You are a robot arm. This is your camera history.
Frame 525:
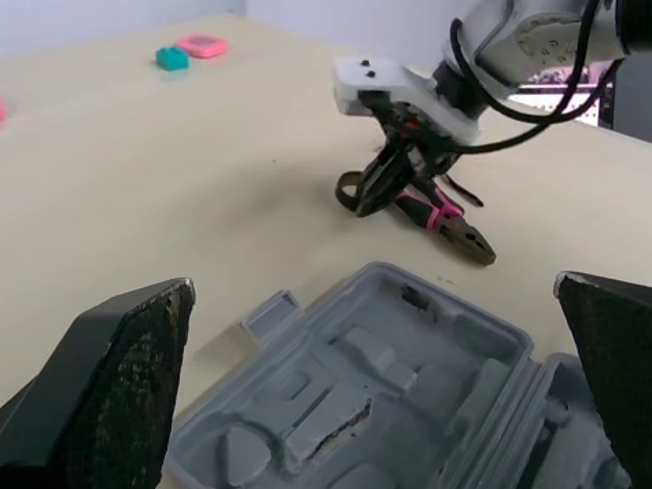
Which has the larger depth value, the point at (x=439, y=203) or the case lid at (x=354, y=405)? point at (x=439, y=203)
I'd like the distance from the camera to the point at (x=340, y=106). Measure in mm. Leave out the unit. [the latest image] 374
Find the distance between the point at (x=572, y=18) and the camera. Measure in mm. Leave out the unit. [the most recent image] 300
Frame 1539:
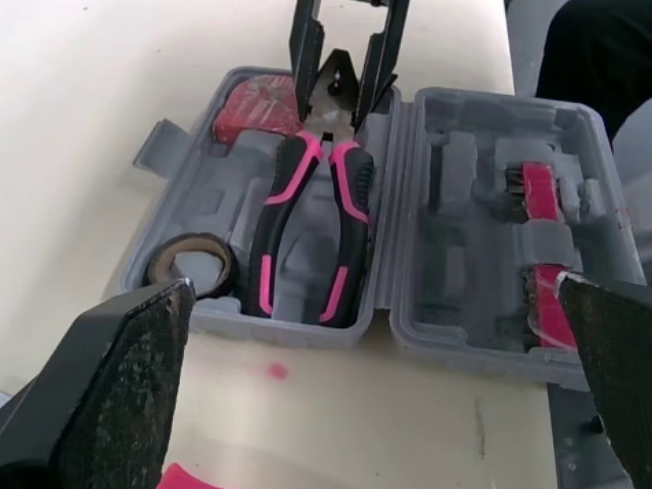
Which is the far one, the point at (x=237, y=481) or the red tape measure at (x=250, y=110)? red tape measure at (x=250, y=110)
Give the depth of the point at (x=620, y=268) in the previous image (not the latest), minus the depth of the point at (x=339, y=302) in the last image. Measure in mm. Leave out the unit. 175
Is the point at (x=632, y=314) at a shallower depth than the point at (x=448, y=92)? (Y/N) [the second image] Y
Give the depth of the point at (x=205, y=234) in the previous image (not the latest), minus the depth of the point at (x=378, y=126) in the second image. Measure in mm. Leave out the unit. 76
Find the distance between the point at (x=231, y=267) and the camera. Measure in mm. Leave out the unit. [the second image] 261
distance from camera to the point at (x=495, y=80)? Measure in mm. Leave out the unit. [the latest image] 392
